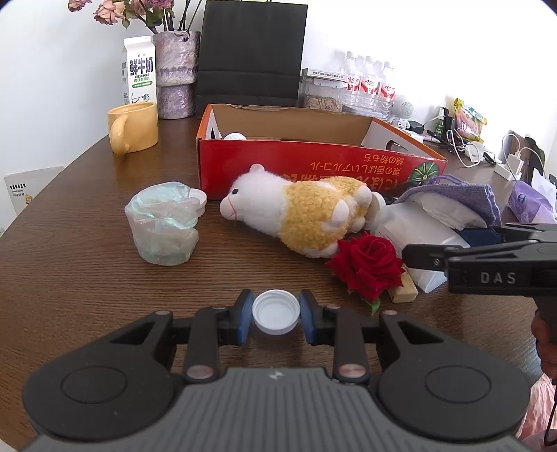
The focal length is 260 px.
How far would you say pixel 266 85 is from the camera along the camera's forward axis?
1.869ft

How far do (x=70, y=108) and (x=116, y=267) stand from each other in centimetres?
80.7

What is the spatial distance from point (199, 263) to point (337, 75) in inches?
20.95

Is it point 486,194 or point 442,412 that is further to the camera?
point 486,194

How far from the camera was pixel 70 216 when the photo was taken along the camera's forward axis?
235 mm

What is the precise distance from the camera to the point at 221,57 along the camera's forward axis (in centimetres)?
51.7

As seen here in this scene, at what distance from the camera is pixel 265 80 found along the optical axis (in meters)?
0.563

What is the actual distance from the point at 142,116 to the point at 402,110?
716mm

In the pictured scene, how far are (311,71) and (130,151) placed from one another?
1.377 ft

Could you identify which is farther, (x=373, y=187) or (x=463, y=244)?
(x=373, y=187)

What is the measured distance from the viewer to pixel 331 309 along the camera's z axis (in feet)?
0.348

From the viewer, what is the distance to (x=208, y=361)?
0.209 feet

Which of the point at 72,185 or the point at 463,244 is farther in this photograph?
the point at 72,185

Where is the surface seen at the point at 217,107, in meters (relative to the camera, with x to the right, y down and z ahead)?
(-0.104, -0.219, 0.409)

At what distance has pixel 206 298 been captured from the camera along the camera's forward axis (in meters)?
0.178

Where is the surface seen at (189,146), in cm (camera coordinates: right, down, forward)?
(-15.4, -15.3, 42.5)

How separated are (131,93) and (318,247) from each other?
22.26 inches

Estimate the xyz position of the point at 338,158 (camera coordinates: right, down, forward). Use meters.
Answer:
(0.067, -0.080, 0.267)

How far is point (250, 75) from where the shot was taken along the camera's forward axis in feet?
1.806

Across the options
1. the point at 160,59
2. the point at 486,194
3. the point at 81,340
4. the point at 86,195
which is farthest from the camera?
the point at 160,59

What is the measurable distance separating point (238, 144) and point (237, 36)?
18.22 inches

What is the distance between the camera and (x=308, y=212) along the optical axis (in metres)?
0.191

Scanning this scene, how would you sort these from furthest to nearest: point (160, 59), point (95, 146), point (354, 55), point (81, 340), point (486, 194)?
point (354, 55) → point (160, 59) → point (95, 146) → point (486, 194) → point (81, 340)
